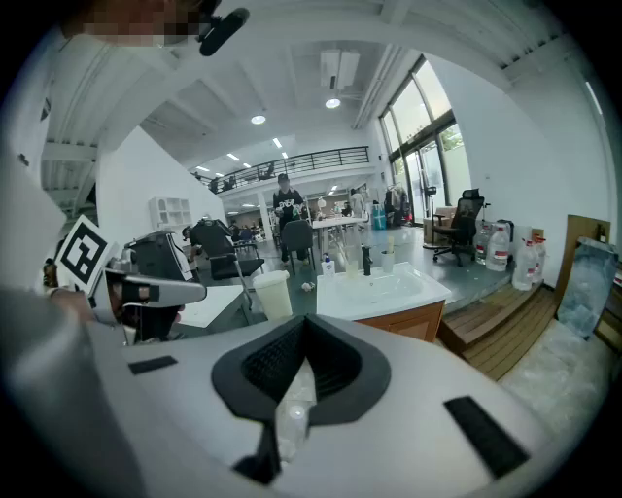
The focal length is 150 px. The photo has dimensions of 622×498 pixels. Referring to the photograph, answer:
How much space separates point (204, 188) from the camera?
12.468 feet

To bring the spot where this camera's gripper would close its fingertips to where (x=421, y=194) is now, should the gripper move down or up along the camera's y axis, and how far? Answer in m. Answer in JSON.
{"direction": "up", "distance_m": 1.528}

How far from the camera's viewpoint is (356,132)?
541.5 centimetres

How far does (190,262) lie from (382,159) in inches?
271.29

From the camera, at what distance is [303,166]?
5826mm

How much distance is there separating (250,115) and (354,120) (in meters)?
4.401

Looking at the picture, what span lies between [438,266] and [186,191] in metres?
5.344

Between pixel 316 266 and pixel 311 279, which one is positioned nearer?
pixel 311 279

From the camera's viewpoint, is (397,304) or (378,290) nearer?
(397,304)

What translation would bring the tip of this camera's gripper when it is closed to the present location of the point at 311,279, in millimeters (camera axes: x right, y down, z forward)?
(31, 408, 1851)

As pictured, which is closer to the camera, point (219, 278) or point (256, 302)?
point (219, 278)

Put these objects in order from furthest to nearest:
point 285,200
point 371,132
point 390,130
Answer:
point 371,132 > point 390,130 > point 285,200

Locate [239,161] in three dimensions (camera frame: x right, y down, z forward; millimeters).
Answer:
(-3474, -4150, 6319)

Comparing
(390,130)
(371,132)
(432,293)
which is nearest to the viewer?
(432,293)

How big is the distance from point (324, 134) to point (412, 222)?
16.747ft

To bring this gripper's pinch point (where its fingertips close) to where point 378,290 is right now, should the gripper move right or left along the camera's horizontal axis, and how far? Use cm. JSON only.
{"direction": "right", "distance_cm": 37.9}

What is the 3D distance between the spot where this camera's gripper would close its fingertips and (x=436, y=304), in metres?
0.738

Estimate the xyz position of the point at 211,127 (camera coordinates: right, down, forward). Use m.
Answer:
(-4.168, -4.997, 4.534)

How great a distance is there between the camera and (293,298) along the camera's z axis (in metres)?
1.562

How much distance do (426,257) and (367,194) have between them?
193.66 inches

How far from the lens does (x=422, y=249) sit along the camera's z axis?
7.354 ft

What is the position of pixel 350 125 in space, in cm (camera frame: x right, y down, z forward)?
(181.6, -534.6, 538.0)

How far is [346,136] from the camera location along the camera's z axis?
5508mm

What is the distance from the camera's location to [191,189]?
321.6 cm

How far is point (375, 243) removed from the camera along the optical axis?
3173 millimetres

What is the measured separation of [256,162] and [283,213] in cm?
594.2

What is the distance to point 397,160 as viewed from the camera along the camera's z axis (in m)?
4.147
